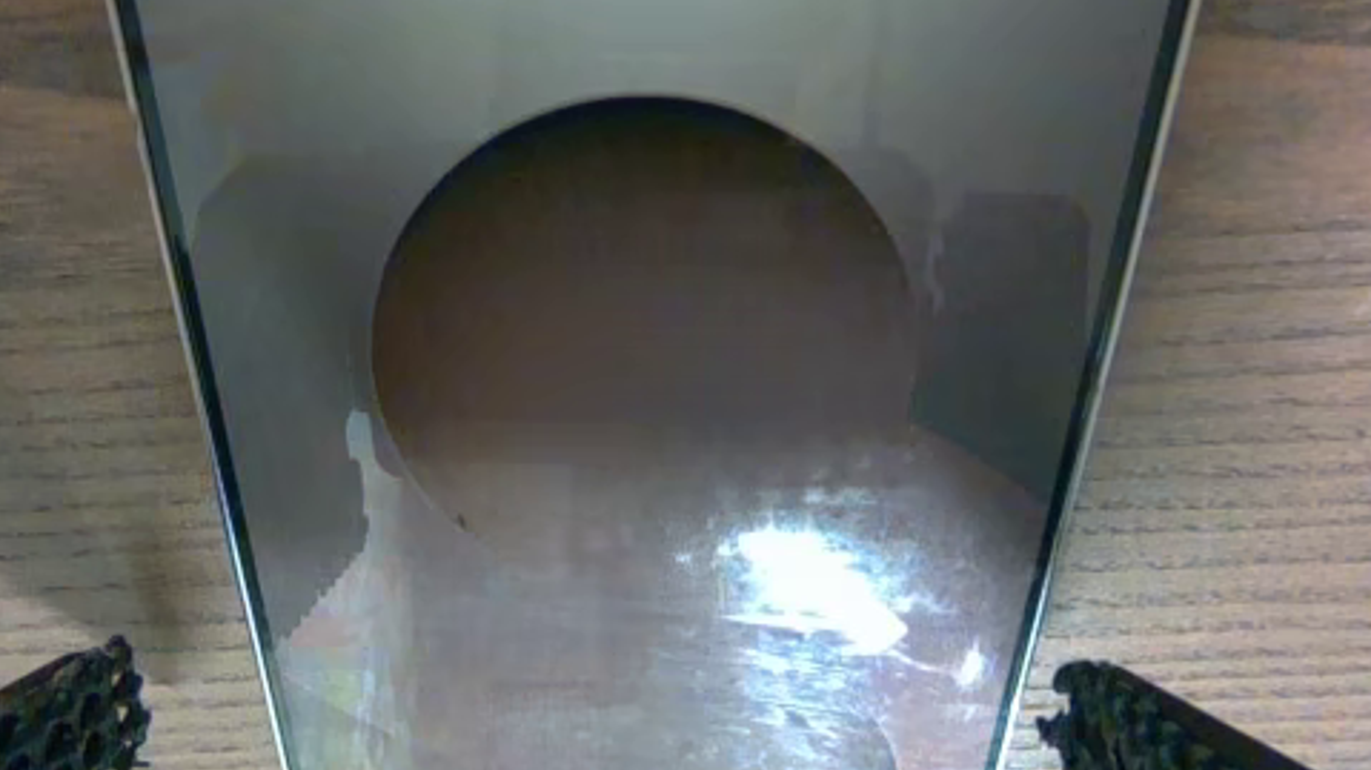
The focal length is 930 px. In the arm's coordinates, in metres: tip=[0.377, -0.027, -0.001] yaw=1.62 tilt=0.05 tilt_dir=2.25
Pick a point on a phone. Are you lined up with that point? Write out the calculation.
Phone: at (654, 156)
Where the gripper would land: (609, 679)
Gap right in the image ≈ 0.003 m
Gap up in the image ≈ 0.056 m
Image right, in the arm's axes = (cos(yaw), sin(yaw)) = (cos(1.62), sin(1.62)) = (-0.049, 0.999)
Image up, in the arm's axes = (-sin(yaw), cos(yaw)) = (-0.999, -0.049)
Move = gap right * image right + gap up * image up = 0.003 * (-0.049, 0.999) + 0.056 * (-0.999, -0.049) = (-0.056, 0.000) m
Target = tip + move = (0.377, -0.027) + (-0.056, 0.000) = (0.321, -0.027) m
Distance to move = sqrt((-0.056)^2 + 0.000^2) = 0.056 m
Lined up (within 0.02 m)? 0.056 >= 0.02, so no
